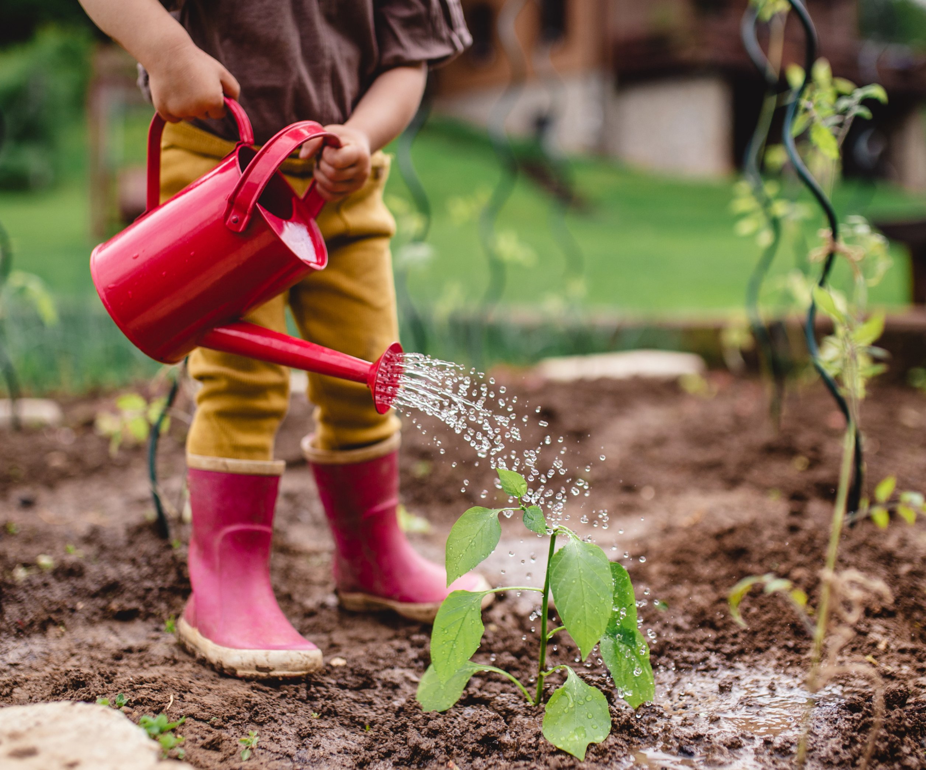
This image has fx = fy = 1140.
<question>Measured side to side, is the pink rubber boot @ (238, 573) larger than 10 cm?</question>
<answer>No.</answer>
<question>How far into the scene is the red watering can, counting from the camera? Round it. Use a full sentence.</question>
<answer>The red watering can is at a depth of 92 cm.</answer>
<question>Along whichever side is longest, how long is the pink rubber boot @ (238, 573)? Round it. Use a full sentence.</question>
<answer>The span of the pink rubber boot @ (238, 573) along its longest direction is 20 cm.</answer>
